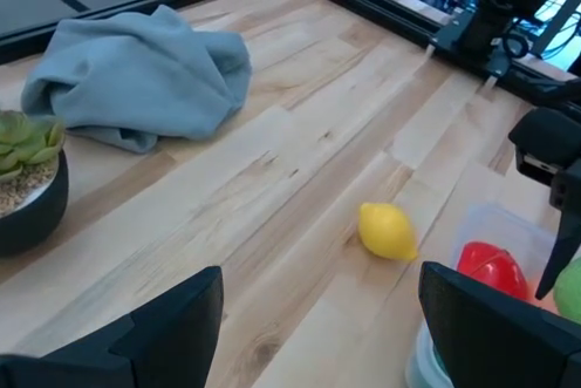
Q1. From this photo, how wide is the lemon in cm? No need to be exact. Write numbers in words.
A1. Five centimetres.

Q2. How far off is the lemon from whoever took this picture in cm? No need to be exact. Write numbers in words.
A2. Thirty-one centimetres.

